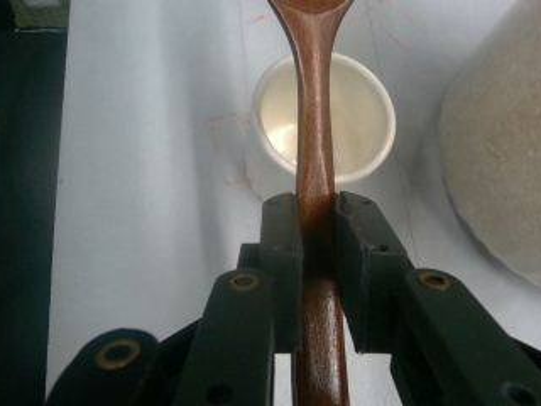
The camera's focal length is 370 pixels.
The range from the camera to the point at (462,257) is 21.7 cm.
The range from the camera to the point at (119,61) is 22.8 cm.
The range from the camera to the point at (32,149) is 29.0 cm.
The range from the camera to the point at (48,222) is 28.1 cm.
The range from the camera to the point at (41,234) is 27.9 cm.
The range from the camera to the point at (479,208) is 18.7 cm.
